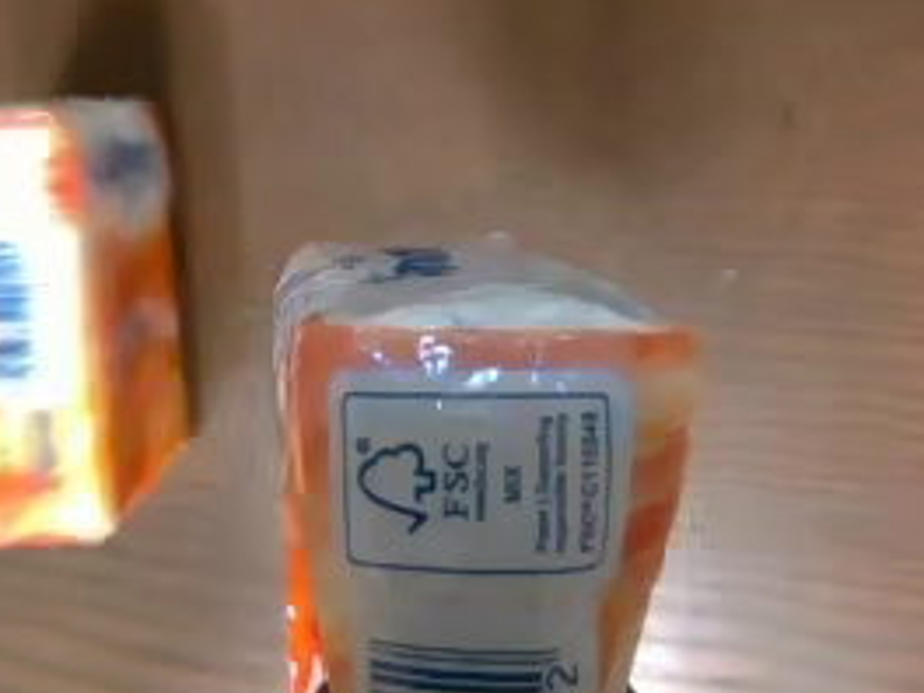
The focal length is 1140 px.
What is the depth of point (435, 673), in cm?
6.8
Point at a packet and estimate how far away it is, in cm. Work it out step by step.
Location: (47, 169)
Endpoints: (39, 106), (82, 541)
Size in pixels = √((82 - 39)² + (541 - 106)²) = 437 px
Actual size ≈ 7.4 cm
Distance from the camera = focal length × actual size / size in pixels = 1140 × 7.4 / 437 = 19.3 cm
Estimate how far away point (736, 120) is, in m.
0.219
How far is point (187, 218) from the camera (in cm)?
23.5
